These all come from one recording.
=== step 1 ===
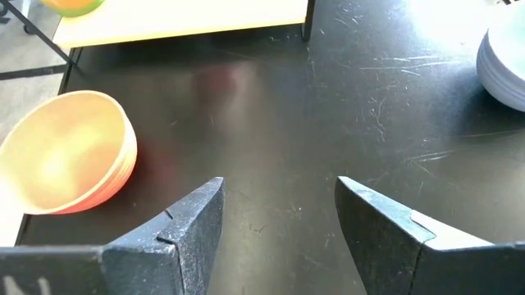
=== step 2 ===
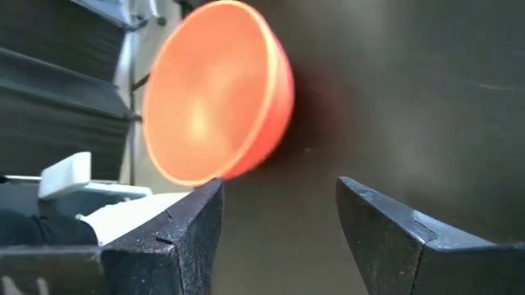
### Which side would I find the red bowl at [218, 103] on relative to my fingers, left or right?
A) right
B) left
B

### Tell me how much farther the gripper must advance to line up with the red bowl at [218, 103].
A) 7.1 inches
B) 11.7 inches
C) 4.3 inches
A

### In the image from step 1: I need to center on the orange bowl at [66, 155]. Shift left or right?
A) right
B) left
B

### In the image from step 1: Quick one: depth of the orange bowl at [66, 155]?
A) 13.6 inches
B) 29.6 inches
A

